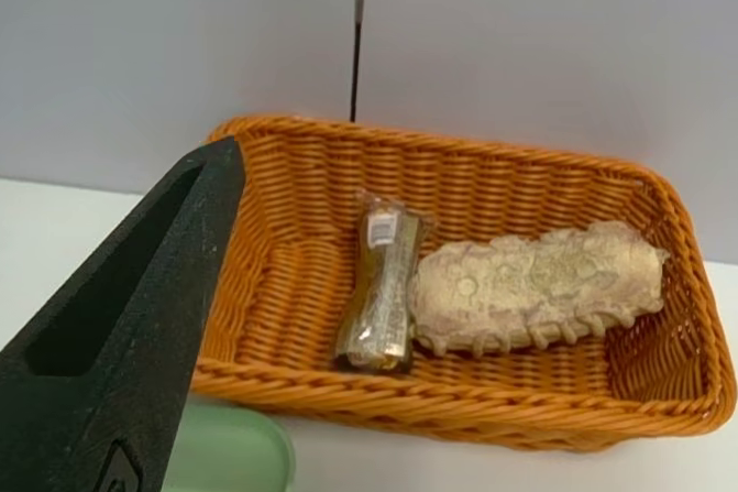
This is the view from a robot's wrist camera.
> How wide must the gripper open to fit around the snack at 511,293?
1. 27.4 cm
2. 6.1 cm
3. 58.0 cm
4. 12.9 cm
2.
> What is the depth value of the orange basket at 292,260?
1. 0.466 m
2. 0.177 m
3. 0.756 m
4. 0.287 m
1.
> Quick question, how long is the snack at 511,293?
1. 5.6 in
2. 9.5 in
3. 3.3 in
1.
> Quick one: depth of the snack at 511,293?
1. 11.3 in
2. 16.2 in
2.
